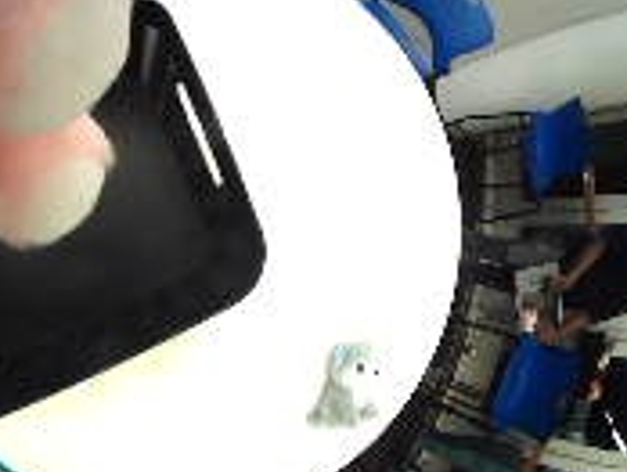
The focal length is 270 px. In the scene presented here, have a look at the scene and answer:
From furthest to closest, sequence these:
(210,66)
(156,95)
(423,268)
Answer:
(423,268) > (210,66) > (156,95)

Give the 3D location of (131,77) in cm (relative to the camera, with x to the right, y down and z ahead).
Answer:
(-21.4, -19.6, 24.5)

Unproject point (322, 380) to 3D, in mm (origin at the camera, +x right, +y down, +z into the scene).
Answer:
(23, 242, 427)

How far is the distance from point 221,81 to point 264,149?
0.379ft

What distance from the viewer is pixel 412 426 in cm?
187.9

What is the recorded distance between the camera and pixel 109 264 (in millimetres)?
244

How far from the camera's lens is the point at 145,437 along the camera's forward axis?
10.48 inches

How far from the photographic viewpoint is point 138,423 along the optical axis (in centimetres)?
26.3

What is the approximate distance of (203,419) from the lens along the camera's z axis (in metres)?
0.32

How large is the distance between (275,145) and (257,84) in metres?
0.10

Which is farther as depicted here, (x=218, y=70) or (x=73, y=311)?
(x=218, y=70)

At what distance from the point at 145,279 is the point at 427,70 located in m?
1.48

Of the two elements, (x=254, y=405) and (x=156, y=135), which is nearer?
(x=156, y=135)

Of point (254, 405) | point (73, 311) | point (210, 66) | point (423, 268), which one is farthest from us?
point (423, 268)

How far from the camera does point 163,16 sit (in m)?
0.16

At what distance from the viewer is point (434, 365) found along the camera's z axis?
80.27 inches

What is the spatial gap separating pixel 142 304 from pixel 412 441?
102.05 inches

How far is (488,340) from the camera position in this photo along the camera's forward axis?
221.0 centimetres

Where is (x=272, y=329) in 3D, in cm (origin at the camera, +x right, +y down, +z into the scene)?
(-5.6, 13.5, 37.3)

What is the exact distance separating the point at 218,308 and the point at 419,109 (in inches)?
24.07

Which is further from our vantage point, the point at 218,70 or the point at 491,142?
the point at 491,142

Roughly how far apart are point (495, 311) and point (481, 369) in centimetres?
53.8

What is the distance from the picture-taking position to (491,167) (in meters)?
2.52
